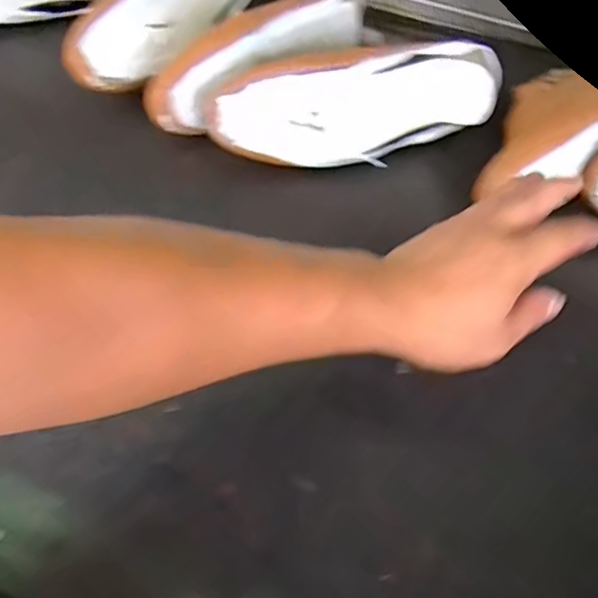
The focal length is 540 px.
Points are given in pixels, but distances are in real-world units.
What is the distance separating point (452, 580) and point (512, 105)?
0.42m

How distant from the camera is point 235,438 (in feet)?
1.12

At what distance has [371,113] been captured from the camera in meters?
0.47

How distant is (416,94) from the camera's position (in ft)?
1.54

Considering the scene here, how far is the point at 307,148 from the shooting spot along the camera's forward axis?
47.6cm

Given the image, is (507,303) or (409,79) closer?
(507,303)

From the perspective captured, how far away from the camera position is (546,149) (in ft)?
1.39

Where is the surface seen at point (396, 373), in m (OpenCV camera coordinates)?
(0.068, 0.052, 0.377)

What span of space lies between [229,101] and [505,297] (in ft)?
0.94

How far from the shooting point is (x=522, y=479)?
0.32 m

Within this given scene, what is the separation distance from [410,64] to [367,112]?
0.05m

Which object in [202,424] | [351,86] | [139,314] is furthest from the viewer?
[351,86]

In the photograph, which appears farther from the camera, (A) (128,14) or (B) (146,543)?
(A) (128,14)

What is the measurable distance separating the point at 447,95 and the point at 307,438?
32.1 cm

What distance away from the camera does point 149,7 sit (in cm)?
51.7

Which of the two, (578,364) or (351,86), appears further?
(351,86)

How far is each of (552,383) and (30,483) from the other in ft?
1.10

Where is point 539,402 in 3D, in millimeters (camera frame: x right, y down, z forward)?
(156, 68, 352)

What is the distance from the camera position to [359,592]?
293 mm

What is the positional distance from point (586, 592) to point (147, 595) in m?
0.24

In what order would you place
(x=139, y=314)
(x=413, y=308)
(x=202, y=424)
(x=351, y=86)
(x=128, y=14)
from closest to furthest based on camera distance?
(x=139, y=314) < (x=413, y=308) < (x=202, y=424) < (x=351, y=86) < (x=128, y=14)

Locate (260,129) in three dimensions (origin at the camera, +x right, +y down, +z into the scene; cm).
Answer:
(-3.3, -14.6, 46.4)

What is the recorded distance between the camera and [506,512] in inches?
12.46
